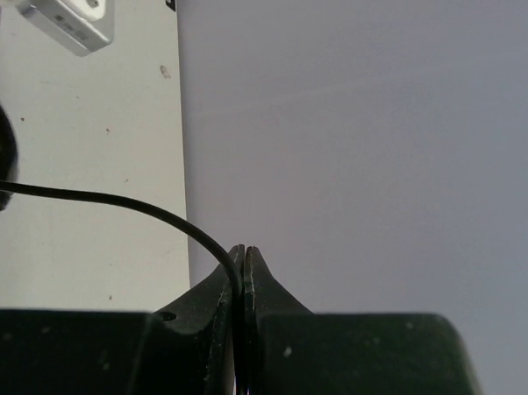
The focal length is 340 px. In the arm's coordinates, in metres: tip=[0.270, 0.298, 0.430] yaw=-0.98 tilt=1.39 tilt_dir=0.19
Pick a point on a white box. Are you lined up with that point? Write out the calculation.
White box: at (66, 22)
Where the gripper would land if lowered straight down: left of the picture
Error right in the picture ≈ -0.041 m (as if seen from straight overhead; perspective puts the point's pixel right of the landing spot)
Error up in the picture ≈ 0.120 m
Picture right, in the arm's axes = (cos(yaw), sin(yaw)) = (cos(-0.98), sin(-0.98)) = (0.557, -0.830)
Picture up, in the arm's axes = (-sin(yaw), cos(yaw)) = (0.830, 0.557)
Move = error right × picture right + error up × picture up = -0.041 × (0.557, -0.830) + 0.120 × (0.830, 0.557) = (0.077, 0.101) m
Target = tip + move = (0.270, 0.298) + (0.077, 0.101) = (0.347, 0.399) m
Distance to move = √(0.077² + 0.101²) = 0.127 m
Lined up (within 0.02 m)? 0.127 ≥ 0.02, so no
